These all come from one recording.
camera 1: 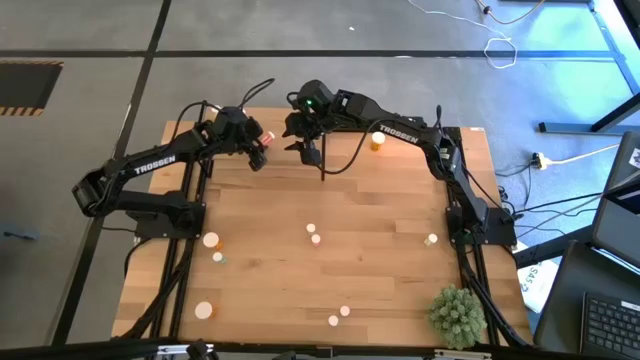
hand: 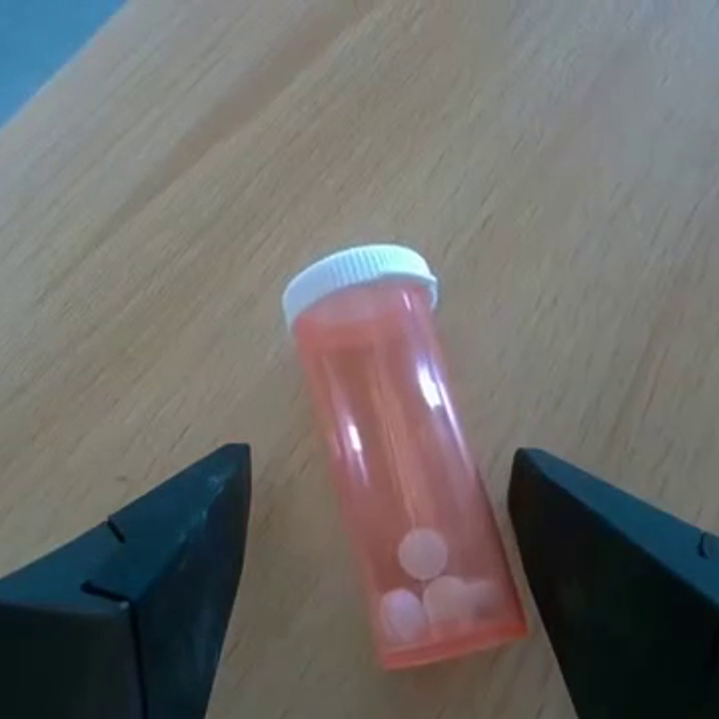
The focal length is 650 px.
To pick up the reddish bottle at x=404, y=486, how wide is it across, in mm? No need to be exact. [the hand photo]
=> 23 mm.
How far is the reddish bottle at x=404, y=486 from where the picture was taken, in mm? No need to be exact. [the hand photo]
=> 108 mm.
